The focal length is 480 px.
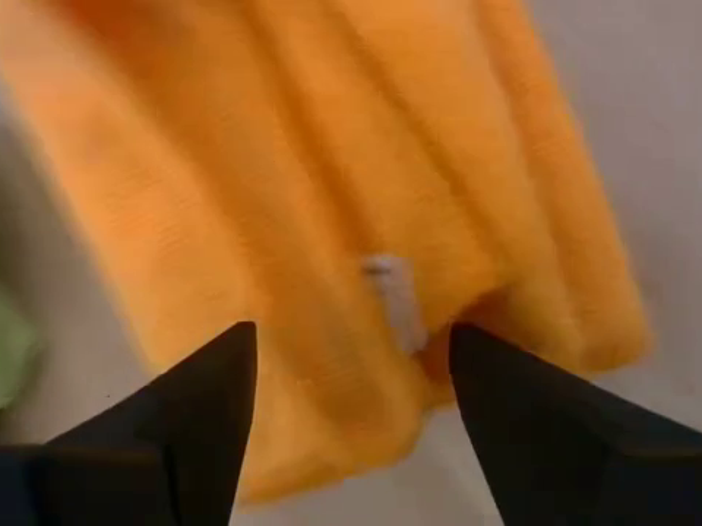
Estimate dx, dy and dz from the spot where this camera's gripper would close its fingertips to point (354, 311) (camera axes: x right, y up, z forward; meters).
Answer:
(-0.002, 0.008, 0.003)

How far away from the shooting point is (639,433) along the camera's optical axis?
0.063 meters

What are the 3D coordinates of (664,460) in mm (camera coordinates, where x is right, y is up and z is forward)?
(33, -21, 53)

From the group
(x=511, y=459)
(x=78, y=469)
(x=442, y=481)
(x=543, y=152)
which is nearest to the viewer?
(x=78, y=469)

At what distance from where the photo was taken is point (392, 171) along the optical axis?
0.109 meters

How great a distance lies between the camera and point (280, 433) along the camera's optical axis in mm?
115

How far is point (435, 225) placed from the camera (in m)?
0.107

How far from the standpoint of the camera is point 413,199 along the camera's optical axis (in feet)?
0.355

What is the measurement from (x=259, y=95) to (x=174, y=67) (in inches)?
0.92

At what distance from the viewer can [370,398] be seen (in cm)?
11.3

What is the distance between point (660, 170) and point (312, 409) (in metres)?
0.099

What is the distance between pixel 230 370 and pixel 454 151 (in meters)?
0.065

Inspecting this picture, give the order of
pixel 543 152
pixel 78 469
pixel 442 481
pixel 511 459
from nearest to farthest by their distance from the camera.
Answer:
pixel 78 469 → pixel 511 459 → pixel 543 152 → pixel 442 481

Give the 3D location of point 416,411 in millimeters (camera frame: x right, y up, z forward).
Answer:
(15, -35, 113)

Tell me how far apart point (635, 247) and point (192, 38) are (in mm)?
121

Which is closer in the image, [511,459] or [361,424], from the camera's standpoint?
[511,459]

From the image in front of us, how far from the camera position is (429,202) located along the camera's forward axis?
10.7cm

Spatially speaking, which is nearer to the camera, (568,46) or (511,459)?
(511,459)

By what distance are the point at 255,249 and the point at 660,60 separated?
102 mm

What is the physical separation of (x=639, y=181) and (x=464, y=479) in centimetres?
9.1

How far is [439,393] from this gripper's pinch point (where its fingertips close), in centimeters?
2.5

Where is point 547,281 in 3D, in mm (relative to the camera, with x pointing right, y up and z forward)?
(41, -4, 104)

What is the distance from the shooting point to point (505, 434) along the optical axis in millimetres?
84

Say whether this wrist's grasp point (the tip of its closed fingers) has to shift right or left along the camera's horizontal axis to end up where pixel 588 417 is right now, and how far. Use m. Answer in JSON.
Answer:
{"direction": "right", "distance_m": 0.029}

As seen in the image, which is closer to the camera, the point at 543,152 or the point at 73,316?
the point at 543,152

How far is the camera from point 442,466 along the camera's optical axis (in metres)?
0.138

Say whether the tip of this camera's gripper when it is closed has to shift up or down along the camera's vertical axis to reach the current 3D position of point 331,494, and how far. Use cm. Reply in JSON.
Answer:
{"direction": "down", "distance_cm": 5.3}
